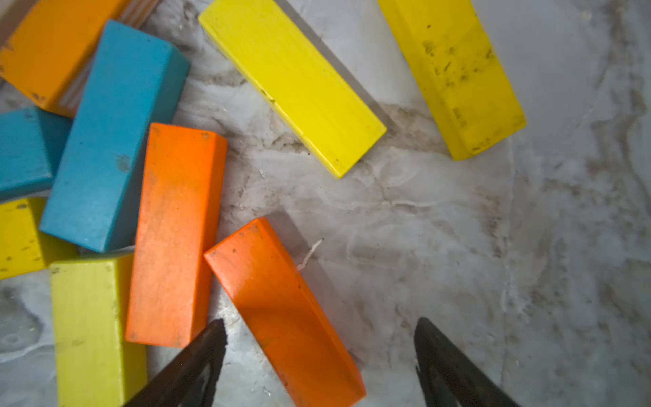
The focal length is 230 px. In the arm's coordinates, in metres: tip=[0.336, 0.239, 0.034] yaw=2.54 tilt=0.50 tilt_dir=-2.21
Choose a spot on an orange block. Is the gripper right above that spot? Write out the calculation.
Orange block: pixel (281, 307)
Where the gripper would land: (322, 329)
Error right in the image ≈ -0.017 m
Error up in the image ≈ 0.009 m
Image right, in the arm's axes = (cos(yaw), sin(yaw)) = (cos(2.54), sin(2.54)) = (-0.824, 0.566)
Image up, in the arm's axes = (-sin(yaw), cos(yaw)) = (-0.566, -0.824)
Move = error right × image right + error up × image up = -0.017 × (-0.824, 0.566) + 0.009 × (-0.566, -0.824) = (0.009, -0.017) m
New position = tip + move = (0.336, 0.239) + (0.009, -0.017) = (0.345, 0.222) m
Distance to move = √(0.009² + (-0.017)²) = 0.019 m
Lined up (within 0.02 m)? 0.019 < 0.02, so yes
